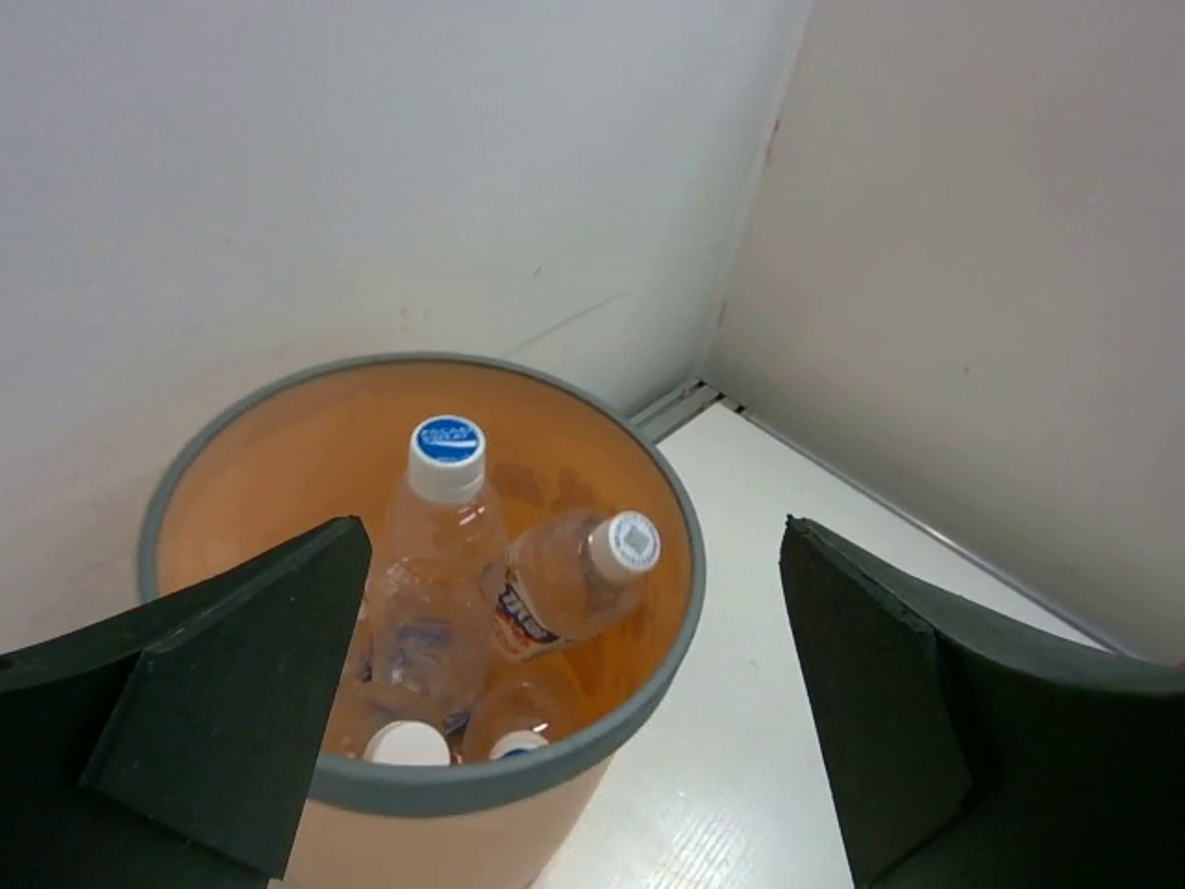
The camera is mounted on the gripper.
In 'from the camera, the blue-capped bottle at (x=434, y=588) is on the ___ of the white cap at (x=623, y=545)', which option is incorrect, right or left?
right

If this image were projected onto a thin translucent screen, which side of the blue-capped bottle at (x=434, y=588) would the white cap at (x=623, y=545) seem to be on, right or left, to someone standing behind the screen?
left

